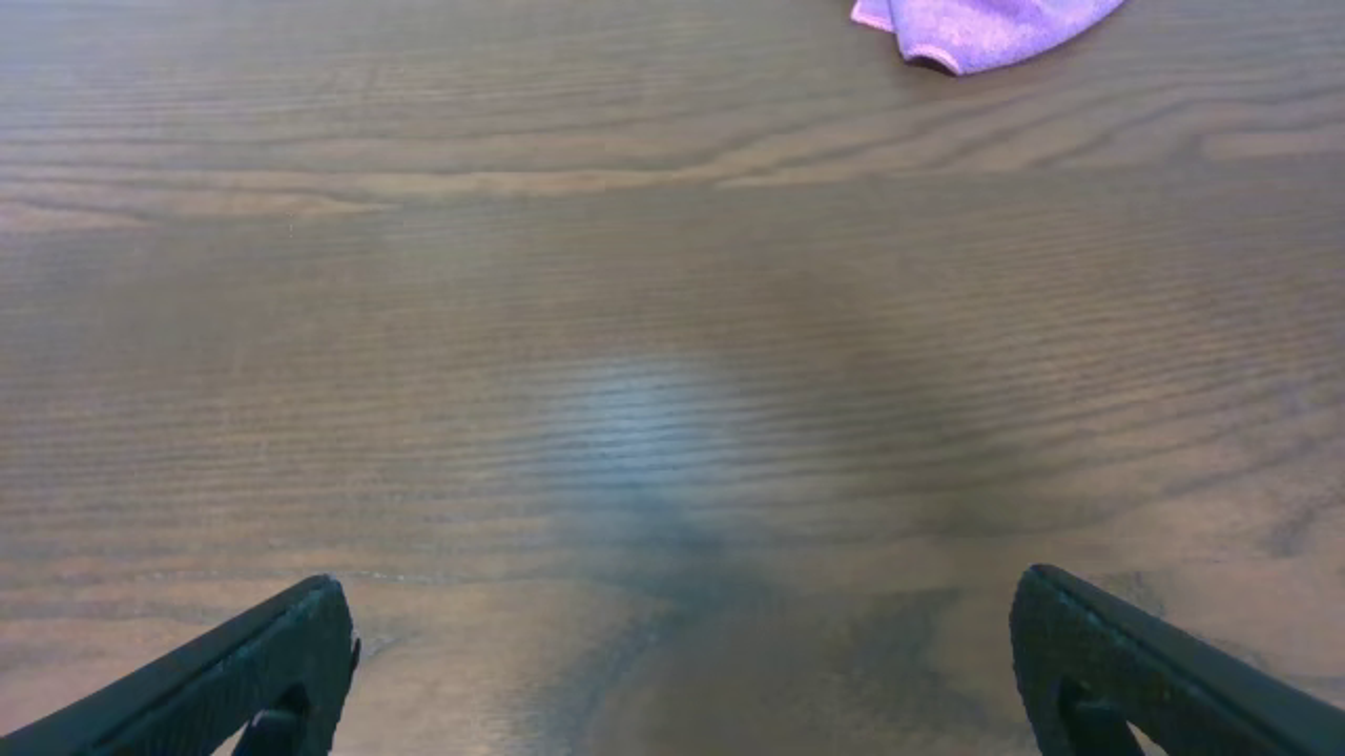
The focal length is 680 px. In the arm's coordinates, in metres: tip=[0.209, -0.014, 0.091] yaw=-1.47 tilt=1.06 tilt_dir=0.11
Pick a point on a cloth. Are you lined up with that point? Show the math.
Cloth: pixel (974, 34)
Going straight down, the gripper lands at: (671, 738)
Gap right in the picture: about 0.152 m
Gap up in the picture: about 0.315 m
Picture right, in the arm's axes = (cos(yaw), sin(yaw)) = (cos(-1.47), sin(-1.47)) = (0.101, -0.995)
Picture up, in the arm's axes = (-sin(yaw), cos(yaw)) = (0.995, 0.101)
Move = gap right * picture right + gap up * picture up = 0.152 * (0.101, -0.995) + 0.315 * (0.995, 0.101) = (0.329, -0.119) m
Goal = tip + move = (0.209, -0.014) + (0.329, -0.119) = (0.538, -0.133) m
Length of the move = sqrt(0.329^2 + (-0.119)^2) = 0.350 m
Lined up (within 0.02 m)? 0.350 >= 0.02, so no
